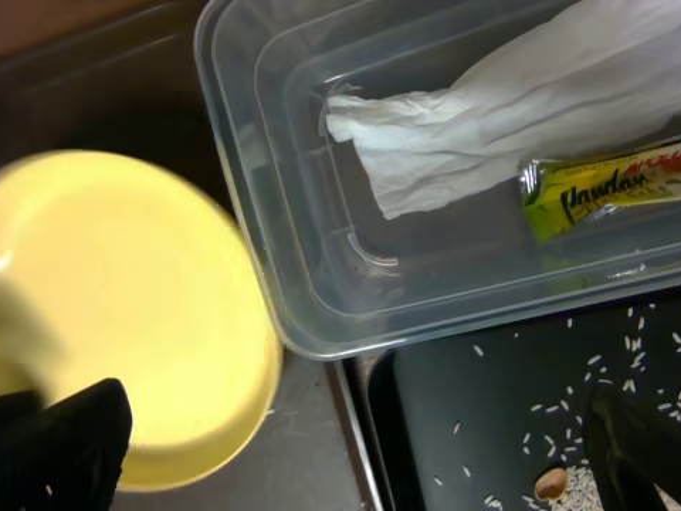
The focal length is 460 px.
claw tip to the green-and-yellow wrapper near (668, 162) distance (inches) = 8
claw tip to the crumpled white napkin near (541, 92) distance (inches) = 7
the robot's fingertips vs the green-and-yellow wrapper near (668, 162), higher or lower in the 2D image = lower
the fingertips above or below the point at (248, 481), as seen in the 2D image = above
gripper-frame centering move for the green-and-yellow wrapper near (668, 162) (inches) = 6 to the right and 1 up
